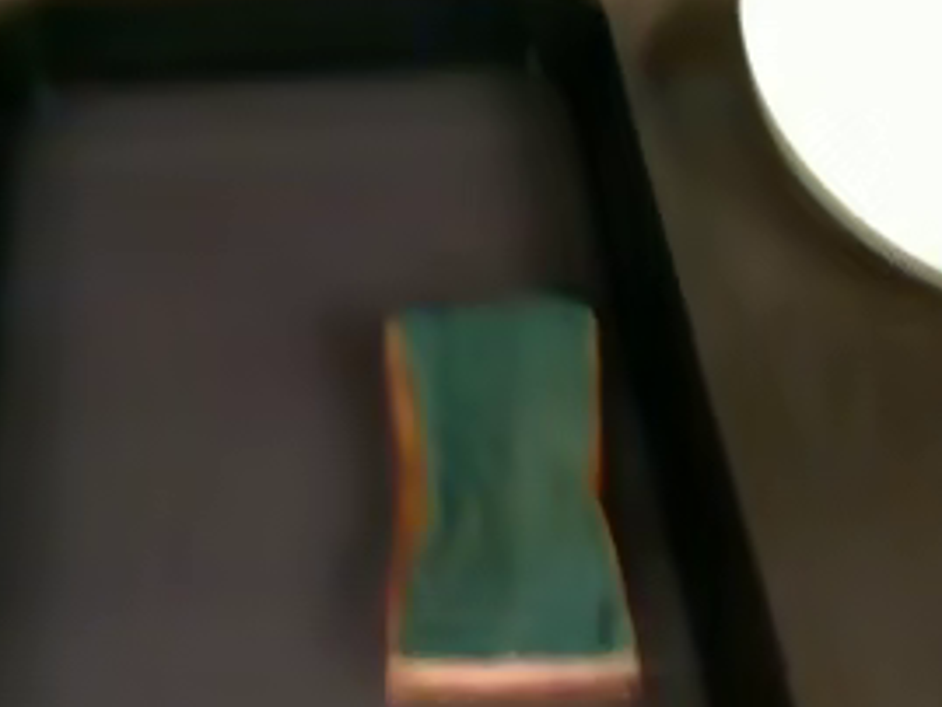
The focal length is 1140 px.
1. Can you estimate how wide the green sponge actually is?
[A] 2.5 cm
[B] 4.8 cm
[B]
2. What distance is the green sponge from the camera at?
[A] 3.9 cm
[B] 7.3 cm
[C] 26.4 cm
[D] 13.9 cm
[C]
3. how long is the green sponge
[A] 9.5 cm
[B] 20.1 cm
[A]
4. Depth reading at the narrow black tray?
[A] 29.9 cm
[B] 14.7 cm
[A]
